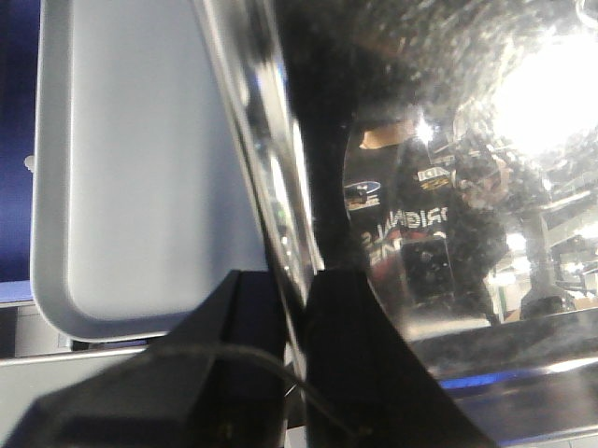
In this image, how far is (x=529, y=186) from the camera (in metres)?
0.174

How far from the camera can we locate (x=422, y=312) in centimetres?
18.2

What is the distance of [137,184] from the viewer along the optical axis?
0.258 metres

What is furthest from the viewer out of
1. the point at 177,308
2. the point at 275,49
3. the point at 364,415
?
the point at 177,308

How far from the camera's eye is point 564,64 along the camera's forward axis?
0.545ft

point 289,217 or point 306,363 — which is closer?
point 306,363

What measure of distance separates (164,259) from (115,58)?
0.119 m

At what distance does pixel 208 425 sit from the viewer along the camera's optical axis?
6.5 centimetres

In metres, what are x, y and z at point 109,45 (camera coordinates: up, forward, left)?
(0.091, 0.265, 0.103)

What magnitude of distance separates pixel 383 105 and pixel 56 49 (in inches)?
7.86

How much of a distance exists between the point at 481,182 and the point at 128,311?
18.8cm

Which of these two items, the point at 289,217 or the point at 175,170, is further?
the point at 175,170

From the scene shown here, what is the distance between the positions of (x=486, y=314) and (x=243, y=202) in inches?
5.24

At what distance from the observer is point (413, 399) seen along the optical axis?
68 mm

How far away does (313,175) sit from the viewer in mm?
166

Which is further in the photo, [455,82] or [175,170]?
[175,170]

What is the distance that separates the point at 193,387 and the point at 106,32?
0.834 ft

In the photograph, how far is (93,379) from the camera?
64 millimetres

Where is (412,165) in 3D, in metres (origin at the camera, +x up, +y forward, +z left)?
(0.013, 0.163, -0.044)

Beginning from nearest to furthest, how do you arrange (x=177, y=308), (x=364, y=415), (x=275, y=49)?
(x=364, y=415), (x=275, y=49), (x=177, y=308)

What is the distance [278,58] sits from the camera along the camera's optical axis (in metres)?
0.151

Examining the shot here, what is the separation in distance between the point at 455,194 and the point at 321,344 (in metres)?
0.106

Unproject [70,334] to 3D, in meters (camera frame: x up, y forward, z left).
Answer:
(-0.068, 0.240, 0.113)
